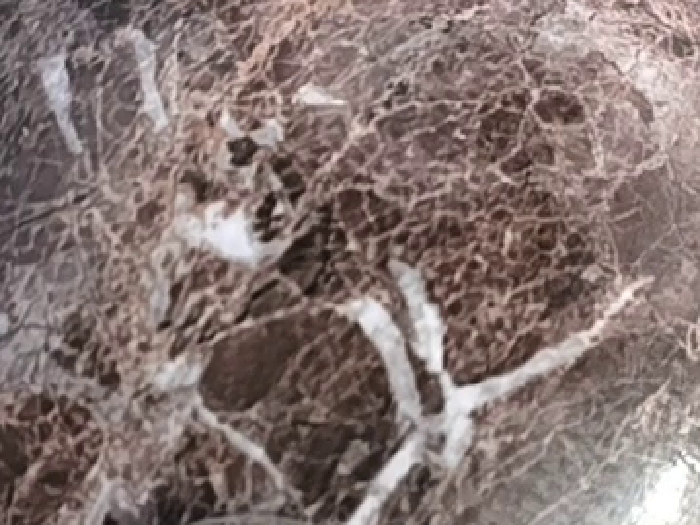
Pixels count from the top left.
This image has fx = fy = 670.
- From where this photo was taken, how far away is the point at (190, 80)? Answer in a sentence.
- From the lens, the point at (190, 80) is about 4.7 in away.
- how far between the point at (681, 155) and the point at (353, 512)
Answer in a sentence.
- The distance from the point at (681, 155) to the point at (353, 512) is 3.8 in.
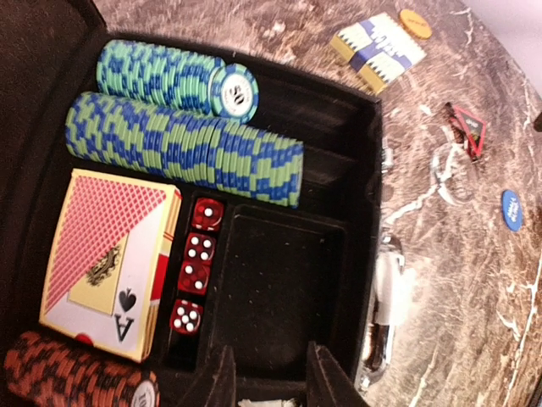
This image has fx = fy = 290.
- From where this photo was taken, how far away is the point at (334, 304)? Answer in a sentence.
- From the lens, the point at (334, 304) is about 6.4 in away.
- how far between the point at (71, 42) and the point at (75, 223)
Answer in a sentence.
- The distance from the point at (71, 42) to the point at (75, 223) is 4.7 in.
